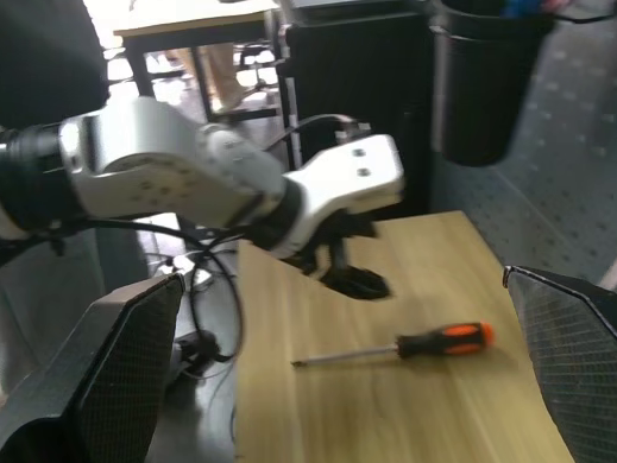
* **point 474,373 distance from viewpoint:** 38.5 centimeters
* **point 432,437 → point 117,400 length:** 32.2 centimeters
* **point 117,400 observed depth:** 6.8 centimeters
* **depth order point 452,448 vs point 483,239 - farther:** point 483,239
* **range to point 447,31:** 34.4 centimeters
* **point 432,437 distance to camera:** 33.9 centimeters
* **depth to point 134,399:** 7.4 centimeters
